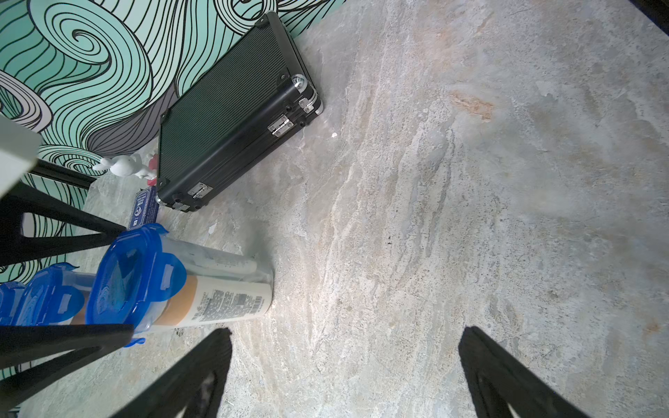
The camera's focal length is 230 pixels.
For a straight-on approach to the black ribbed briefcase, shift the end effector 13.2 cm to the left and 6.4 cm up.
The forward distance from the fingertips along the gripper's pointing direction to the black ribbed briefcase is 30.7 cm.
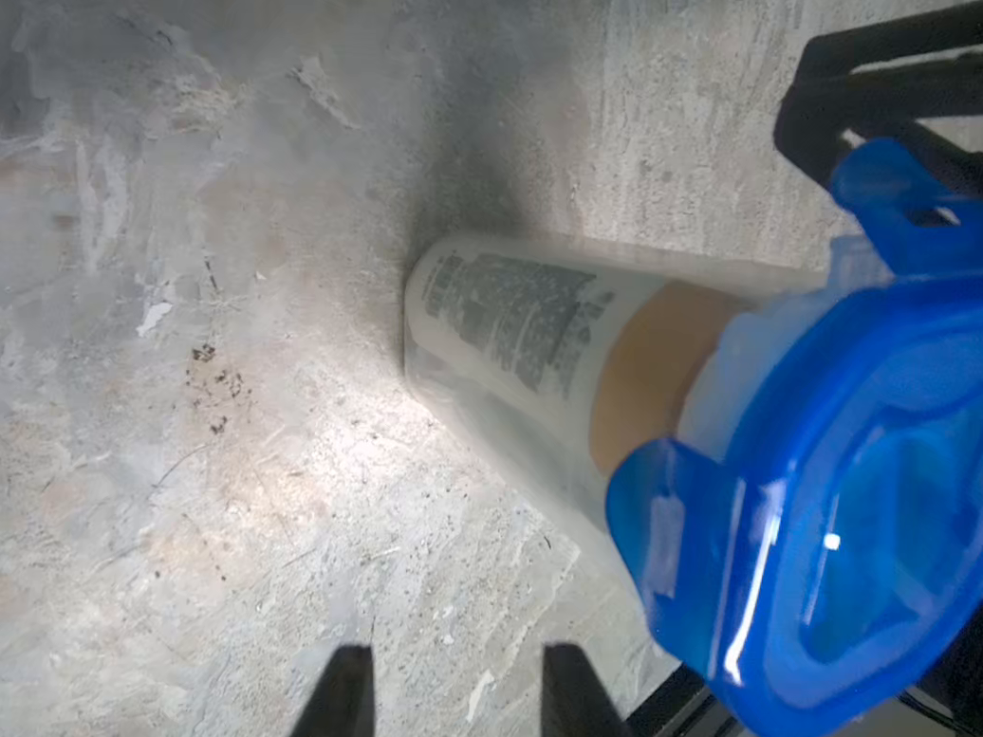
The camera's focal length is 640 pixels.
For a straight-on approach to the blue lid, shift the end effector 5.9 cm to the right and 0.7 cm up.
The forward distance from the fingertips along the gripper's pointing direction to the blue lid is 1.4 cm.
